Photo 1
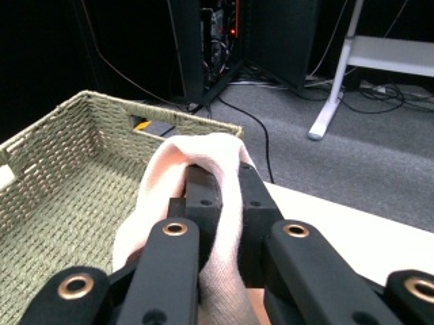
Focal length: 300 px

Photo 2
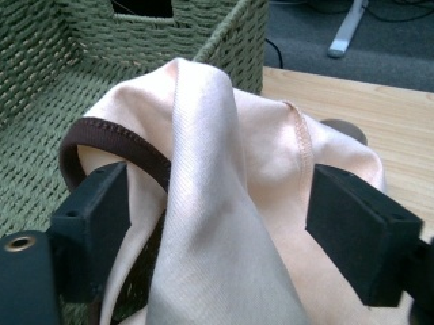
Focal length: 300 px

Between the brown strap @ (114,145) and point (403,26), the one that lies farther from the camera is point (403,26).
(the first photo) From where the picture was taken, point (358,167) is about 1.3 m away.
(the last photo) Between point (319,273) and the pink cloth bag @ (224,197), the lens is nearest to the pink cloth bag @ (224,197).
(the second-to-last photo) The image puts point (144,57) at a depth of 1.4 m.
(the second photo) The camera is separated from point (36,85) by 0.3 m.
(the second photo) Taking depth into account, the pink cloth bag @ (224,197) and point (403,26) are 1.7 m apart.
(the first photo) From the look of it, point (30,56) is 1.2 m from the camera.
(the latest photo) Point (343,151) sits 0.2 m from the camera.
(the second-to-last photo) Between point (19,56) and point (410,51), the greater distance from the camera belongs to point (410,51).
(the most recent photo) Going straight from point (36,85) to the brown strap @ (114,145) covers 0.3 m.
